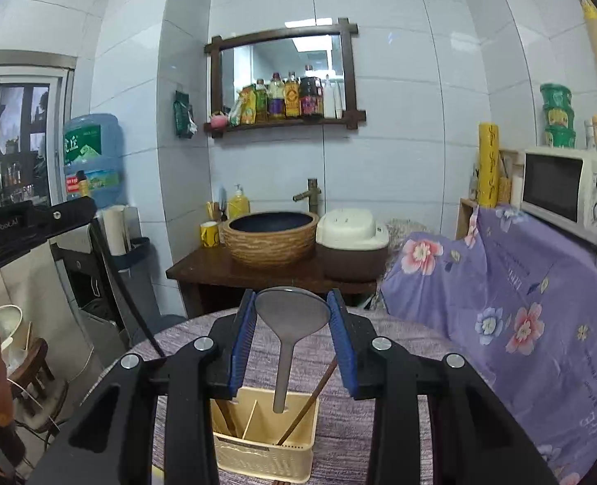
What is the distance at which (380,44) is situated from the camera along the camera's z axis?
878 millimetres

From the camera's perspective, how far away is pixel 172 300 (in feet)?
3.39

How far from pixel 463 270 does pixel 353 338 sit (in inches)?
31.98

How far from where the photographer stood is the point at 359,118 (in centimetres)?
99.2

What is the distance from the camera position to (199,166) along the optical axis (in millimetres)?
1123

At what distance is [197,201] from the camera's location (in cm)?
112.4

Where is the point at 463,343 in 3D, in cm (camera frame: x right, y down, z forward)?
(53.1, 33.1, 63.8)

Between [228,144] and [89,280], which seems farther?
[228,144]

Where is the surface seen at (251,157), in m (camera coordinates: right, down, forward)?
(-0.231, -0.413, 1.171)

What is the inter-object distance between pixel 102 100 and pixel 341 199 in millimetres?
1273

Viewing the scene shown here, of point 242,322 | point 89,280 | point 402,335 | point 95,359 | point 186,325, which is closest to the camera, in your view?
point 242,322

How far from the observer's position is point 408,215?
1.14 metres

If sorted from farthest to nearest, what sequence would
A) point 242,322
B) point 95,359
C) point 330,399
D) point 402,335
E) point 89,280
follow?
point 95,359 → point 89,280 → point 402,335 → point 330,399 → point 242,322

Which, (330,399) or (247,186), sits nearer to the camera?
(330,399)

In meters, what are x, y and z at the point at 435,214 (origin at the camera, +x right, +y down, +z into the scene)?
(0.677, -0.132, 1.111)

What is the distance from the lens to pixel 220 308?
108.6 cm

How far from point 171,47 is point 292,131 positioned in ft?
2.31

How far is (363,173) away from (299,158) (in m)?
0.30

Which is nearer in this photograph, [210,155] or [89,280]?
[89,280]

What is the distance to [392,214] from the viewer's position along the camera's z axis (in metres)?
1.15

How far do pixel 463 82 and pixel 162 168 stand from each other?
56.98 inches

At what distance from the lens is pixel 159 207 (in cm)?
89.0

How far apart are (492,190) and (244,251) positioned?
3.396 feet
